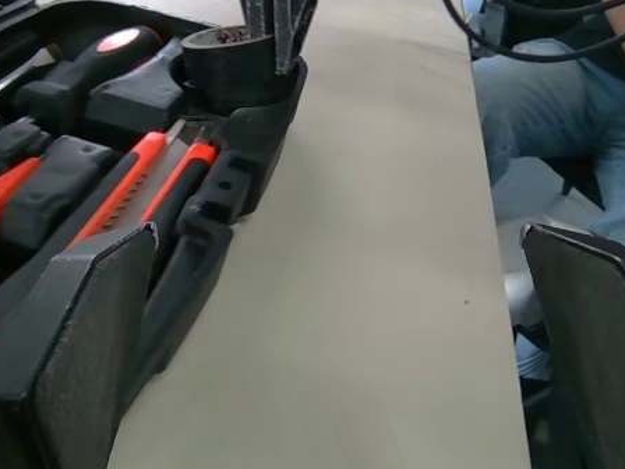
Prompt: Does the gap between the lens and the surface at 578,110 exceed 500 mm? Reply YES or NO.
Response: YES

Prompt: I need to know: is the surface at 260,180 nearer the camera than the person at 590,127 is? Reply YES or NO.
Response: YES

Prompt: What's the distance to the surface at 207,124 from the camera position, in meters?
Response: 0.222 m

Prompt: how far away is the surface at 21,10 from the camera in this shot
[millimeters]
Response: 262 mm

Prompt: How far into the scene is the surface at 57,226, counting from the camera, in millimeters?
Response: 169 mm

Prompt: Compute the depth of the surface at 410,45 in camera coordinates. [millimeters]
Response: 367 mm

